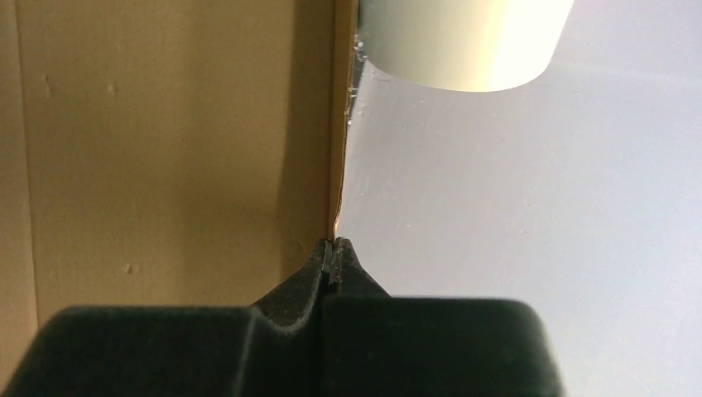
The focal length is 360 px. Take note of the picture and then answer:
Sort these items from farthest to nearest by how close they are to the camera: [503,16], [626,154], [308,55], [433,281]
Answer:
1. [433,281]
2. [626,154]
3. [503,16]
4. [308,55]

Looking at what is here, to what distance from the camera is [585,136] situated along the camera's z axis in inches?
18.96

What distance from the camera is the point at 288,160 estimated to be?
0.167 m

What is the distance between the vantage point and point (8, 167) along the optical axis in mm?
167

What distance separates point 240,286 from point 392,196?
42.2cm

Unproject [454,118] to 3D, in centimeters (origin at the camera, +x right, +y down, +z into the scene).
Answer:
(15.6, -12.6, 54.0)

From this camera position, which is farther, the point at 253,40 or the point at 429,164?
the point at 429,164

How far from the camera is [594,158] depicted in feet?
1.570

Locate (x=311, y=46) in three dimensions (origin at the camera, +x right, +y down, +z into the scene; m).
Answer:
(-0.018, -0.070, 0.162)

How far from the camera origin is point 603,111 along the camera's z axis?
47.3 centimetres

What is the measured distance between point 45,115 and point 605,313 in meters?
0.605

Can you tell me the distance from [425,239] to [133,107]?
0.465 meters

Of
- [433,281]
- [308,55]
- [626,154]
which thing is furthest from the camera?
[433,281]

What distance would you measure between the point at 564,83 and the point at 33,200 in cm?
57.1

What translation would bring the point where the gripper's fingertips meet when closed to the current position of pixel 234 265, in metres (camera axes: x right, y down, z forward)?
(-0.050, 0.013, 0.027)

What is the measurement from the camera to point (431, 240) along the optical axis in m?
0.560

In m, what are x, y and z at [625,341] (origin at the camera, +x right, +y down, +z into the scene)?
(0.360, 0.183, 0.467)

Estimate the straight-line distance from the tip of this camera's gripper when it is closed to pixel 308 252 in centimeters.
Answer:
2.2

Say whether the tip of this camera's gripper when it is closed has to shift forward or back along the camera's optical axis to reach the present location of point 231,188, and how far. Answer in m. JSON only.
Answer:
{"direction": "forward", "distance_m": 0.022}

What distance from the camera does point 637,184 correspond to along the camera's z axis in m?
0.460

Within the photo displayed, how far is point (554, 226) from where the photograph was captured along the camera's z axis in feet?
1.639

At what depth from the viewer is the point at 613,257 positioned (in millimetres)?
471

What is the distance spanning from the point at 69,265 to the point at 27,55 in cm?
9.9

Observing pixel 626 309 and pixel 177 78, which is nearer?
pixel 177 78

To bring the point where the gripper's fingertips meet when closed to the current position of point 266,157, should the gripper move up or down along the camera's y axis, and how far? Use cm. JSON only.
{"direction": "up", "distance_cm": 3.9}

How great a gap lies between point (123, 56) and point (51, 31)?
3.2 cm

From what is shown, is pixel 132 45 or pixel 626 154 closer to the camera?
pixel 132 45
